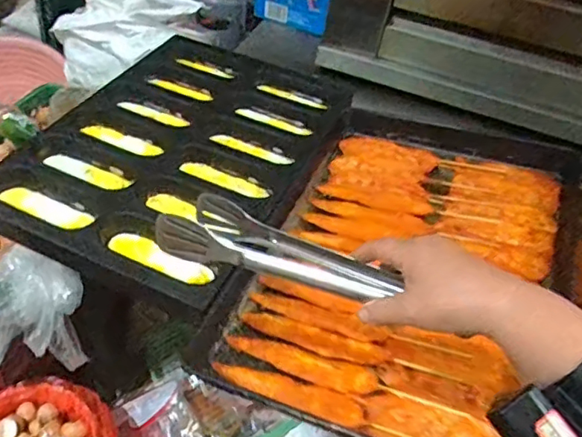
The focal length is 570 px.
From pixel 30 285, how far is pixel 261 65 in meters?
0.604

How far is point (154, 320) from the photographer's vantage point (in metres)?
1.402

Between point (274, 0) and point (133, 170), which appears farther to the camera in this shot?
point (274, 0)

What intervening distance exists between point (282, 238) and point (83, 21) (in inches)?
41.40

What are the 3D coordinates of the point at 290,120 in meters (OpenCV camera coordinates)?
(-0.002, -0.181, 1.046)

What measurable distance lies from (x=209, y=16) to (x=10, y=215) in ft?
3.069

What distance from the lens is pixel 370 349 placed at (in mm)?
703

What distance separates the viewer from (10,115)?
1214 mm

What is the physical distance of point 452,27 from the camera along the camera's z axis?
1184 mm

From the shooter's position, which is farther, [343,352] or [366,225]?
[366,225]

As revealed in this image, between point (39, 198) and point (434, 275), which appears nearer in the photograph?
point (434, 275)

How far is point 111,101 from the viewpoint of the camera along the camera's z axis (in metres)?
0.995

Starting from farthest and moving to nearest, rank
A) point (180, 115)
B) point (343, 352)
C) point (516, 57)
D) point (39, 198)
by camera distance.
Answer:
point (516, 57), point (180, 115), point (39, 198), point (343, 352)

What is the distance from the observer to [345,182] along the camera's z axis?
0.953 metres

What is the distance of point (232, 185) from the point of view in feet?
3.006

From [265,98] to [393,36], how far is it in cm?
33.0

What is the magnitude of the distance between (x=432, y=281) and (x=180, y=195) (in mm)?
535

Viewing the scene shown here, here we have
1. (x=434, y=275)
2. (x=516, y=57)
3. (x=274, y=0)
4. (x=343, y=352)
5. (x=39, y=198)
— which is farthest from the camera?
(x=274, y=0)

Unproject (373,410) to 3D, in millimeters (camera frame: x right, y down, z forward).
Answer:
(93, 216, 645)

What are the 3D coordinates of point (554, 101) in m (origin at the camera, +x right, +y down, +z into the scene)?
(0.544, -0.241, 1.208)

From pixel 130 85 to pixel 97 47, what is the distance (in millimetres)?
333

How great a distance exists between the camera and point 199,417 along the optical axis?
133.5 centimetres

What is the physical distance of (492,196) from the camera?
92.1 cm
